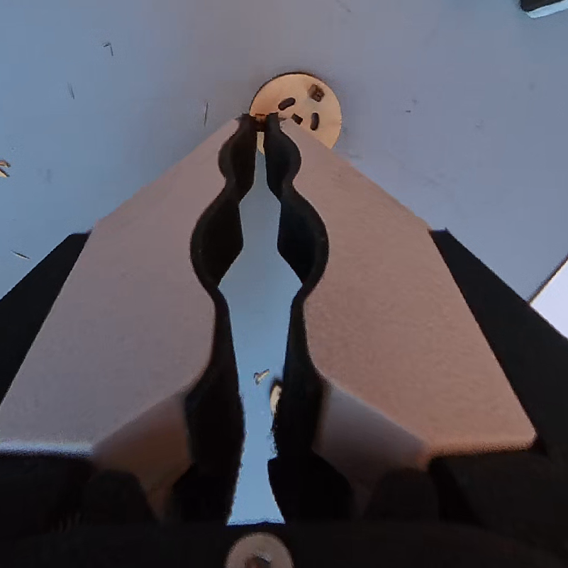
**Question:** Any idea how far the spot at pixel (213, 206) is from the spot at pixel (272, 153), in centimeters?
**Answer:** approx. 3 centimetres

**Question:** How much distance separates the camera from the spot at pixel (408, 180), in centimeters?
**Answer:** approx. 17 centimetres

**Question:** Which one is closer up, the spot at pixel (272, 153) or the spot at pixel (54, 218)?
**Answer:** the spot at pixel (272, 153)

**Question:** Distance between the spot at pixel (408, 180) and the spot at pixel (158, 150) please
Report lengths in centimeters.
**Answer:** approx. 7 centimetres

